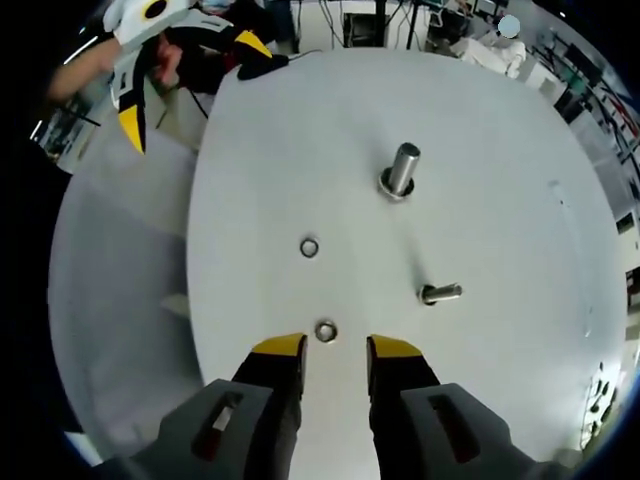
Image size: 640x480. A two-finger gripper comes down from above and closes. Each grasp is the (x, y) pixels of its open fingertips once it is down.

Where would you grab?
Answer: [[437, 327], [438, 263]]

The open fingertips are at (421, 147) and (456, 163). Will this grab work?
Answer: No

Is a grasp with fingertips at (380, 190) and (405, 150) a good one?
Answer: Yes

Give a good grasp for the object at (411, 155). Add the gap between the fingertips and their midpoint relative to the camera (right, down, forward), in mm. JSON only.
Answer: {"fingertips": [[381, 163], [422, 181]], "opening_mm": 40, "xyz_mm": [67, -66, 175]}

